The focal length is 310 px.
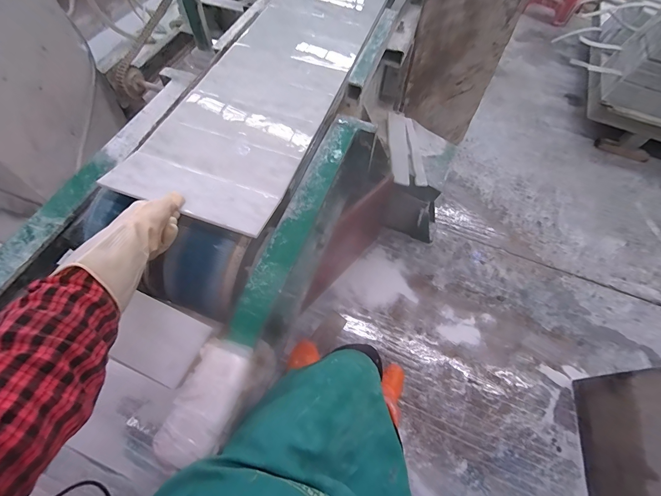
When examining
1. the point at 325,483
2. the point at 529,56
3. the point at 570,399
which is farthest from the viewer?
the point at 529,56

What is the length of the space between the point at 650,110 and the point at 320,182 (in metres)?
1.81

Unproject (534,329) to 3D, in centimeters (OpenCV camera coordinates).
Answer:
(80.3, 31.9, 123.1)

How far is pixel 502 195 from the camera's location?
152.6 cm

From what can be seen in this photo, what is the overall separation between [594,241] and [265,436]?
1635 mm

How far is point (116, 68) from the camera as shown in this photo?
4.285ft

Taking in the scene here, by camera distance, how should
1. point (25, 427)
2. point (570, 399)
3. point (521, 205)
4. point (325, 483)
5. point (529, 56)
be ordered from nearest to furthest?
point (25, 427) < point (325, 483) < point (570, 399) < point (521, 205) < point (529, 56)

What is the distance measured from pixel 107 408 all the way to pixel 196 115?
0.96 m

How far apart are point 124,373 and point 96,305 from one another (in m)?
0.90

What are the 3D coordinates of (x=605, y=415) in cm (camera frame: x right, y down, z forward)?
(85.6, 52.0, 97.5)

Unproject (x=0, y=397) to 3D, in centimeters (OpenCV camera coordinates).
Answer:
(-23.8, 10.8, 22.7)

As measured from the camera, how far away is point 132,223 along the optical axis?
0.42 meters

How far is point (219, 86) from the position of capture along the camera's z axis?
2.360 feet

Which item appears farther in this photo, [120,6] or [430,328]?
[120,6]

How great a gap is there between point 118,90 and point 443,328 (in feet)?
5.59

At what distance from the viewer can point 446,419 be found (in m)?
1.07

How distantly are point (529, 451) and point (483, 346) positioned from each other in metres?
0.34

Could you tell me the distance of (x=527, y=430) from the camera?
41.77 inches

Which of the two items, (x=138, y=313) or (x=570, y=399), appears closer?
(x=138, y=313)

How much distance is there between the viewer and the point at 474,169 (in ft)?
5.24

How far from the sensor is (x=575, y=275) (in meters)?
1.34

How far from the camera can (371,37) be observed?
833 millimetres
